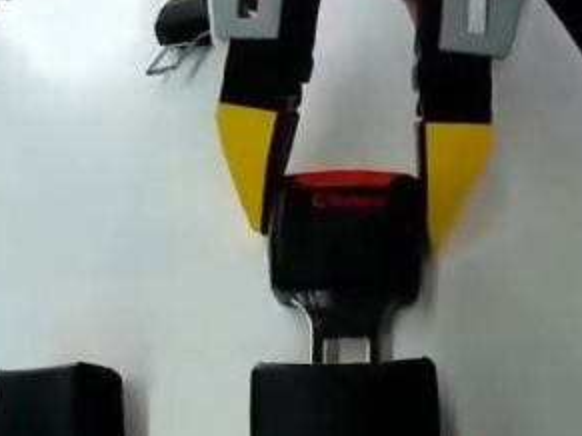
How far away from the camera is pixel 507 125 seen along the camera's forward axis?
18.0 centimetres

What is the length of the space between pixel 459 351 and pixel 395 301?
0.03 metres

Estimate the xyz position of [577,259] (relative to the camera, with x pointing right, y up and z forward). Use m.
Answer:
(0.112, -0.010, 0.140)

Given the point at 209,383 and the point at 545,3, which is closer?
the point at 209,383

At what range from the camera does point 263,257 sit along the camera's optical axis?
16.1 centimetres

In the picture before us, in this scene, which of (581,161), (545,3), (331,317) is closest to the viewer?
(331,317)

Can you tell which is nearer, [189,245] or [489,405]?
[489,405]

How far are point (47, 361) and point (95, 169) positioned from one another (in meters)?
0.10

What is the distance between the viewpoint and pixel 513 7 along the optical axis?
111mm

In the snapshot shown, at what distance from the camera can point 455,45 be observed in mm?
118

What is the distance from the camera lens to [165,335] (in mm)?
152

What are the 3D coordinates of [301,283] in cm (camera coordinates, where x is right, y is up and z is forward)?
(0.3, -2.0, 13.2)

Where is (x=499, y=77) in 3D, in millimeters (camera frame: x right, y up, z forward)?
(105, 81, 199)

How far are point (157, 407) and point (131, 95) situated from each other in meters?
0.18

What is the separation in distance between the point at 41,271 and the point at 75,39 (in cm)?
23.9

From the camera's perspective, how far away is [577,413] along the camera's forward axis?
0.11m

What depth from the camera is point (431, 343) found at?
13.3cm

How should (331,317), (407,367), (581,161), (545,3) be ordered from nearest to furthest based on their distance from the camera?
(407,367) < (331,317) < (581,161) < (545,3)

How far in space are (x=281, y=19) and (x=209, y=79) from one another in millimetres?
113

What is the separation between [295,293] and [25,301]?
5.52 inches

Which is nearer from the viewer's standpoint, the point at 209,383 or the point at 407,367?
the point at 407,367

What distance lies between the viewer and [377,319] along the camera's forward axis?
5.08 inches

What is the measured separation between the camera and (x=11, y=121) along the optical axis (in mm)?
272
